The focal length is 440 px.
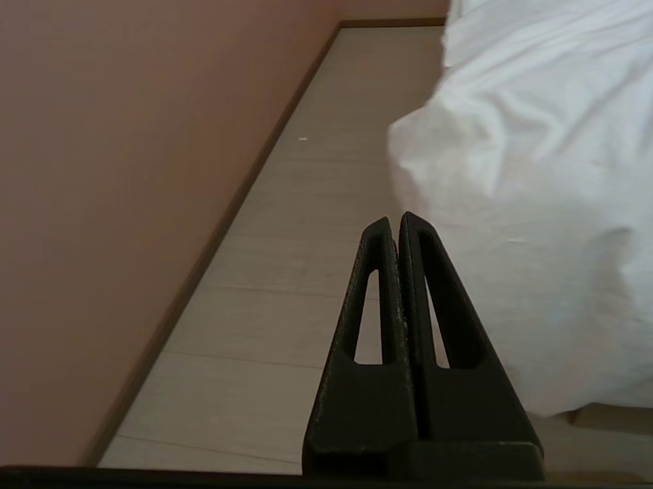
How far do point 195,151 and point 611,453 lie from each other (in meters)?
1.113

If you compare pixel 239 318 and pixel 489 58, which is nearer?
pixel 489 58

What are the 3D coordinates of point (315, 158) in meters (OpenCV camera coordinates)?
(-0.031, -0.296, 1.532)

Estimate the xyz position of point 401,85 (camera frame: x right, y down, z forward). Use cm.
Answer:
(32.8, -67.5, 186.0)

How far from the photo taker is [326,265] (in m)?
1.172

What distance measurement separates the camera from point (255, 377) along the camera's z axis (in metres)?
0.954

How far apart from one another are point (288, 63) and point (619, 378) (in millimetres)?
1665

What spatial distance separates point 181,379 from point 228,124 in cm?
72.8

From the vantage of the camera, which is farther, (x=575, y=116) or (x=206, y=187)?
(x=206, y=187)

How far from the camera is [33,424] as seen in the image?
0.727 m

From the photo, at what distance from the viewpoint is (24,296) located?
2.314 ft

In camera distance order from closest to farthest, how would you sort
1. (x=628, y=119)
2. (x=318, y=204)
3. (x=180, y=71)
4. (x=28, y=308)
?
(x=628, y=119) < (x=28, y=308) < (x=180, y=71) < (x=318, y=204)

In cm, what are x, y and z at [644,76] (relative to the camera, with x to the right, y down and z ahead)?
(31.7, -16.8, 41.3)

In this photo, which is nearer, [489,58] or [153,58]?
[489,58]

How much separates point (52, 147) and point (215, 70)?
1.957ft

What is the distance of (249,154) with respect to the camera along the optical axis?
4.767 ft

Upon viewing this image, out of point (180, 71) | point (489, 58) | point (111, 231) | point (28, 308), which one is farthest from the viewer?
point (180, 71)

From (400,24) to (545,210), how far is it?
2.301m

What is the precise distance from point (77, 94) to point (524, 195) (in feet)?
2.448

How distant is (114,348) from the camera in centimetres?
89.6

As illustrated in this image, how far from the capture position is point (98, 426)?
2.829 ft

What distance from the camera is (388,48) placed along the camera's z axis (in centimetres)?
215.9

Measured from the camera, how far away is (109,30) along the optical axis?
847 mm
